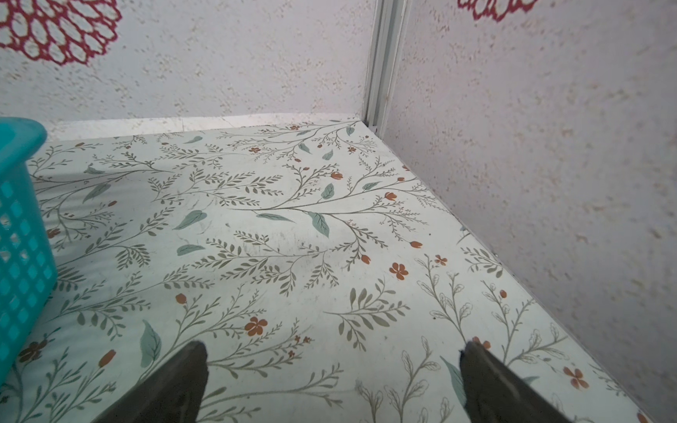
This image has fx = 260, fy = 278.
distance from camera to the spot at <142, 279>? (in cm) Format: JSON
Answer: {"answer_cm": 20.8}
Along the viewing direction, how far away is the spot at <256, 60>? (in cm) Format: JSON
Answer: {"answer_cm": 41.4}
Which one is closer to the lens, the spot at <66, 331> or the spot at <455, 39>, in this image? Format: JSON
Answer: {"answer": "spot at <66, 331>"}
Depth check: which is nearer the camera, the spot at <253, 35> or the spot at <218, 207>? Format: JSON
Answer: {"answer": "spot at <218, 207>"}
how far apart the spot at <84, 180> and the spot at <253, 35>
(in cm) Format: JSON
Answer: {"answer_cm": 28.8}
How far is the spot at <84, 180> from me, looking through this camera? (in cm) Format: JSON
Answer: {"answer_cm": 29.1}
